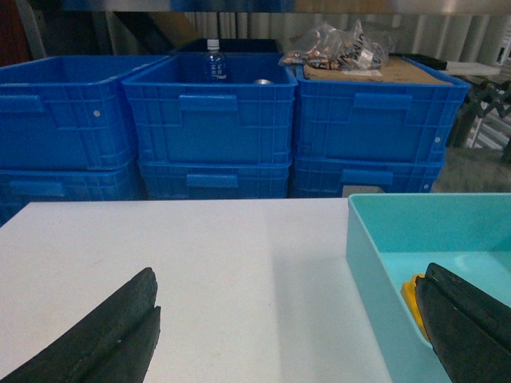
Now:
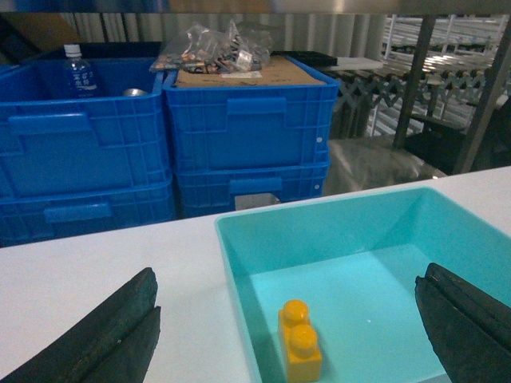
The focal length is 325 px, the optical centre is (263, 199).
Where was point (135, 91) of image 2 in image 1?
[263, 81]
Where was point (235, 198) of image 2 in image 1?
[343, 187]
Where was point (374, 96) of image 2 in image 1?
[485, 104]
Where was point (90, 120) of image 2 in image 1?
[238, 103]
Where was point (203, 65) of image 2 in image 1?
[326, 61]
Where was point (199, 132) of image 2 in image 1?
[323, 122]
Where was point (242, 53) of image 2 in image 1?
[364, 51]
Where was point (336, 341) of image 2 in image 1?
hidden
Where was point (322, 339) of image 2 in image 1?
hidden
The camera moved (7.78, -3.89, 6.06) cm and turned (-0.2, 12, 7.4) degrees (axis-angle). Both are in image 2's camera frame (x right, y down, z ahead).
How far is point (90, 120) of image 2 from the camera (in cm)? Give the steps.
In image 1: (238, 103)
Lens distortion: small
With the camera's turn undone = (238, 103) rotated by (0.2, -12, -7.4) degrees = (154, 106)
Disparity in x = 154 - 90 = 64 px
Pixels from centre = 154 - 263 = -109 px
Depth = (focal length * move right - pixels from centre * move ahead) / disparity = (325 * 7.78 - (-109) * 6.06) / 64 = (2528.5 - (-660.54)) / 64 = 3189.04 / 64 = 49.8 cm
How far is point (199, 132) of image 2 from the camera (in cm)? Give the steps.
In image 1: (323, 122)
Lens distortion: small
With the camera's turn undone = (323, 122) rotated by (0.2, -12, -7.4) degrees = (244, 119)
Disparity in x = 244 - 199 = 45 px
Pixels from centre = 244 - 263 = -19 px
Depth = (focal length * move right - pixels from centre * move ahead) / disparity = (325 * 7.78 - (-19) * 6.06) / 45 = (2528.5 - (-115.14)) / 45 = 2643.64 / 45 = 58.7 cm
